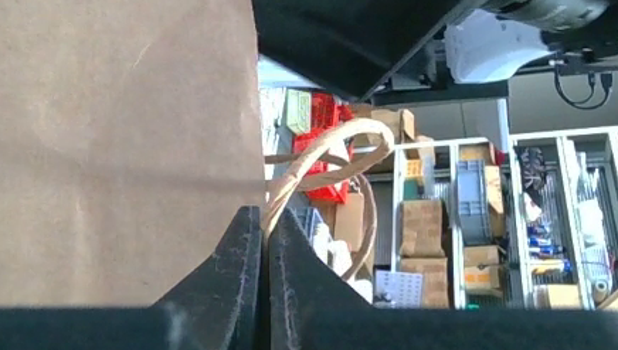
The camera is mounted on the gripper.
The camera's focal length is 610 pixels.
(1) When you look at this picture and think about how far things are from the camera, which would you say is nearer, the surface at x=53, y=179 or the surface at x=444, y=271?
Solution: the surface at x=53, y=179
(2) Need the farther of the surface at x=617, y=150 and the surface at x=90, y=238 from the camera.
Solution: the surface at x=617, y=150
(3) I'd like the distance from the camera to the surface at x=26, y=177. (Unit: cm)
Solution: 17.4 centimetres
(4) What's the depth to the surface at x=233, y=98? (Unit: cm)
Solution: 19.7 centimetres
(5) Is the separation between the surface at x=218, y=87 and the camera under 40 centimetres? Write 1 for yes and 0 for no.
Solution: 1
